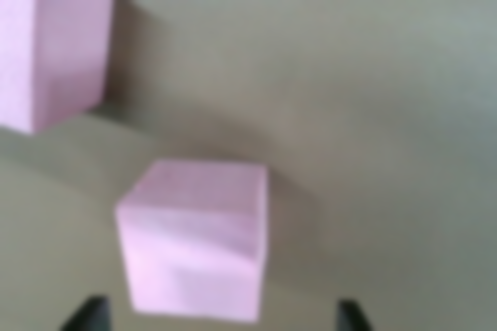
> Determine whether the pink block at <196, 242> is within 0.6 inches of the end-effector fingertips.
no
